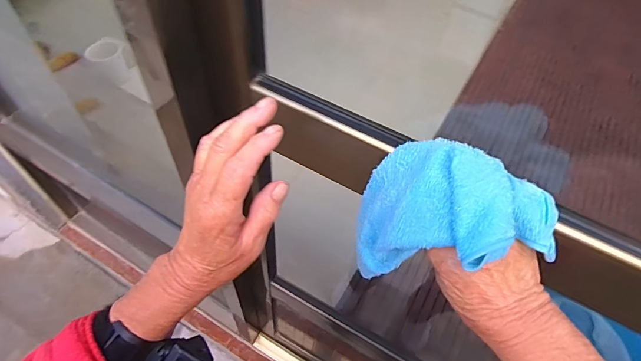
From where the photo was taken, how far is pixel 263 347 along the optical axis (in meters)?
1.203

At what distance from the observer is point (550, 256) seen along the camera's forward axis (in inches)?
10.99

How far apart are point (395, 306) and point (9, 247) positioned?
1.489 m

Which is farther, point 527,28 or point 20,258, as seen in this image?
point 527,28

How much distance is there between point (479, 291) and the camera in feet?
0.946

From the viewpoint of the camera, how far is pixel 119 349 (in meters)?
0.305

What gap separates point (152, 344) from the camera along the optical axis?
0.320 meters

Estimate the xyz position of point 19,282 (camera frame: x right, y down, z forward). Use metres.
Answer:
(-1.120, 0.381, 1.430)

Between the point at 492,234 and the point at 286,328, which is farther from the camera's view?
the point at 286,328

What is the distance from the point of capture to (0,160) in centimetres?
109.1

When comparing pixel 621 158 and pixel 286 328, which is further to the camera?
pixel 621 158

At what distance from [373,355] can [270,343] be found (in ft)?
1.109

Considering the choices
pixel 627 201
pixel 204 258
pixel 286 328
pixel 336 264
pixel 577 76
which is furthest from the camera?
pixel 577 76

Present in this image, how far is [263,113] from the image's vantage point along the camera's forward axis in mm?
295

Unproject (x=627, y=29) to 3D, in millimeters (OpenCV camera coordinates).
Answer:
(1711, -840, 2144)

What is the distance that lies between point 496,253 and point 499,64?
226.4cm

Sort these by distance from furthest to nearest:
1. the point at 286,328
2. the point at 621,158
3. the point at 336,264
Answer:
1. the point at 621,158
2. the point at 336,264
3. the point at 286,328

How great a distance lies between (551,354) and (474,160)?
5.65 inches

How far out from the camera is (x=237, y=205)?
28.6cm

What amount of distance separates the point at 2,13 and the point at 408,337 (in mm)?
1536

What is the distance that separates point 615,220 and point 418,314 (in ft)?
3.362

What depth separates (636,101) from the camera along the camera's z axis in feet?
6.755

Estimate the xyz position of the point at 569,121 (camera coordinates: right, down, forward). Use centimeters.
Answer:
(131.0, -31.2, 202.1)
